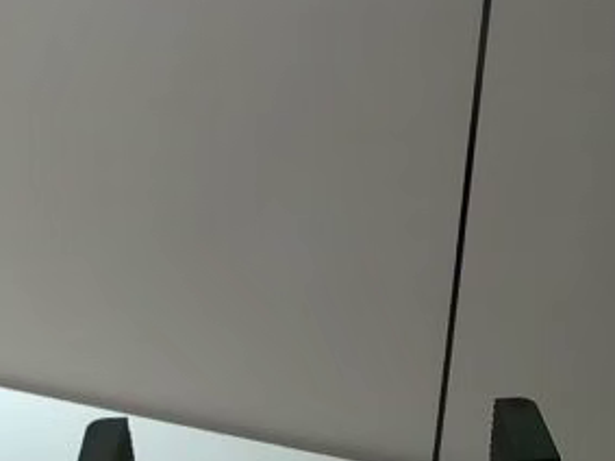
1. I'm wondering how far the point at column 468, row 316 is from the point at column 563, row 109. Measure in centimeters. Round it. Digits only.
15
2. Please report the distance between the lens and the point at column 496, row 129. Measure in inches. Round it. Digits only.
20
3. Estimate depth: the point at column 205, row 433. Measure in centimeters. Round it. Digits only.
62
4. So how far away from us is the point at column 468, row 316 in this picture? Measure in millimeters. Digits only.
554
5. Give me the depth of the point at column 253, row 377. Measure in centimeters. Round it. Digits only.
61
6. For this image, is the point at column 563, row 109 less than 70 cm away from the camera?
yes
